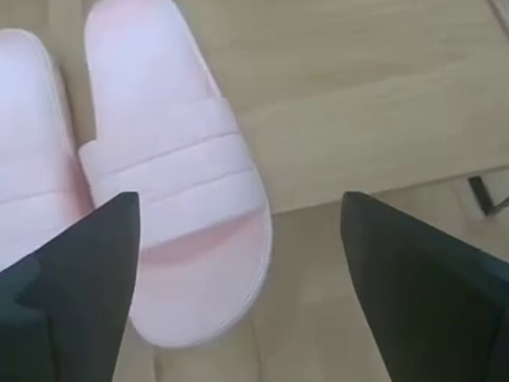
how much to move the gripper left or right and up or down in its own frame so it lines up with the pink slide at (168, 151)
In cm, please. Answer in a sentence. In the tool frame, pointing the fingers straight at the pink slide at (168, 151) calls for a shift of 2.9cm to the left and 5.4cm down.
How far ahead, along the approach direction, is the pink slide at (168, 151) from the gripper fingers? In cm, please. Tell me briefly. 15.5cm ahead.
